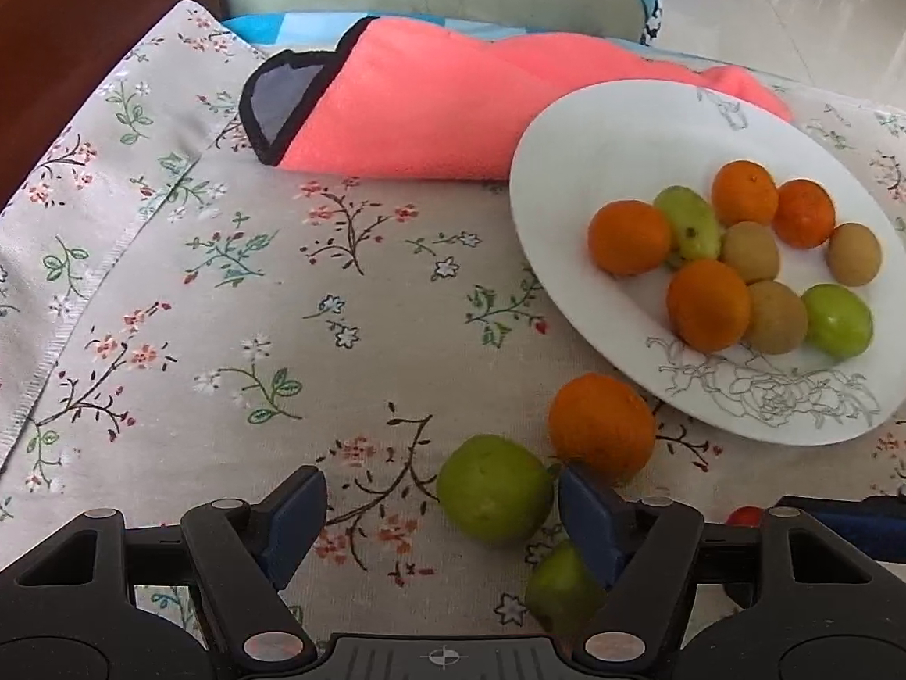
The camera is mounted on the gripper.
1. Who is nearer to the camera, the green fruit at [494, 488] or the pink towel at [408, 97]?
the green fruit
